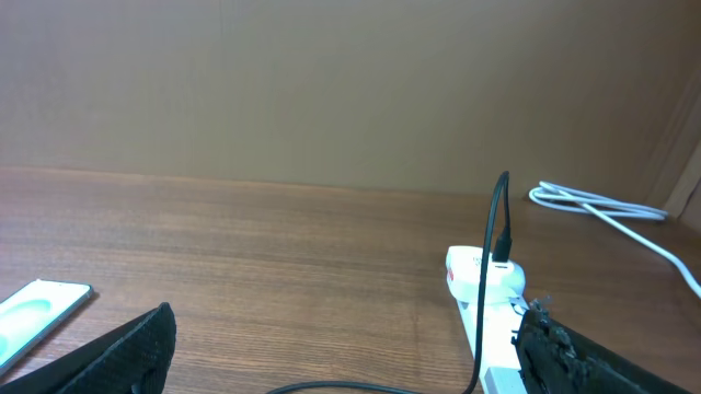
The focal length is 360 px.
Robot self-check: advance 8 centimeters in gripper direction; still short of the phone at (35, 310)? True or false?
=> True.
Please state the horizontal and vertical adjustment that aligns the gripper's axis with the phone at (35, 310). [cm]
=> 29.4 to the left / 16.4 down
